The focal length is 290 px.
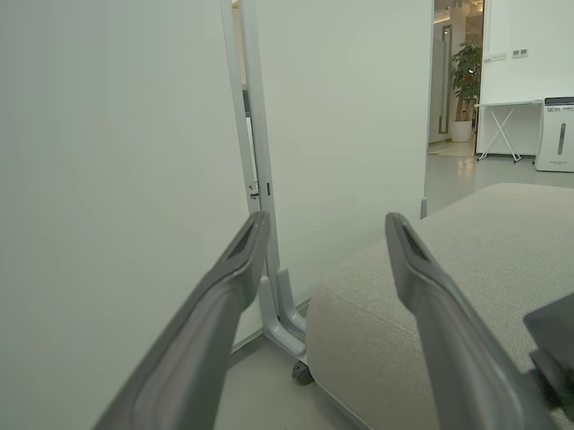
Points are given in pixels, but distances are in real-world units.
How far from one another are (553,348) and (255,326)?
854mm

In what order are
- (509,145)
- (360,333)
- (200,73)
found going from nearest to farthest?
(360,333) → (200,73) → (509,145)

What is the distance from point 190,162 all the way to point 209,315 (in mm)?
633

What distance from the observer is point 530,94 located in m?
2.84

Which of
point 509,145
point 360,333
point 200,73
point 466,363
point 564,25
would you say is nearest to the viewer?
point 466,363

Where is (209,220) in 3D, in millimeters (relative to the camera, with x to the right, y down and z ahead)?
(-179, 12, 711)

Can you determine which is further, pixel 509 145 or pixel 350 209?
pixel 509 145

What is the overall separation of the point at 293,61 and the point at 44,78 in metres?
0.54

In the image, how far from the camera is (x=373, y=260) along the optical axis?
62.0cm

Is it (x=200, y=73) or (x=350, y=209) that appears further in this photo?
(x=350, y=209)

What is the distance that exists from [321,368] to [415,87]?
1.16m

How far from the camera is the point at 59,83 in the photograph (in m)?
0.49

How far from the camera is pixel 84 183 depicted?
54.4 cm

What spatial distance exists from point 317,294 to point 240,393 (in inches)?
14.36

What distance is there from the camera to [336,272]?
2.059ft

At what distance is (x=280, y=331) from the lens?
0.85 metres

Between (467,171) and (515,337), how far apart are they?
3.22m

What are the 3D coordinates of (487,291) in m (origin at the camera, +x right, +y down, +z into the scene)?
(0.338, 0.130, 0.461)

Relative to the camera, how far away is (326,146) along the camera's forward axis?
915 mm

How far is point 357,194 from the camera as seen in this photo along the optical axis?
1063mm

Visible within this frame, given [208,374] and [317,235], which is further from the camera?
[317,235]

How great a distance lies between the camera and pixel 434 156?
3.98 metres

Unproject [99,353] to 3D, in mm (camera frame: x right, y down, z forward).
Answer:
(-368, 274, 609)
